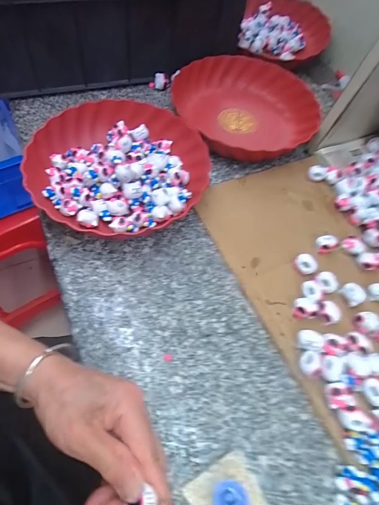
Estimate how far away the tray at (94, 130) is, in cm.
42.7
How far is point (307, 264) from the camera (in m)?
0.373
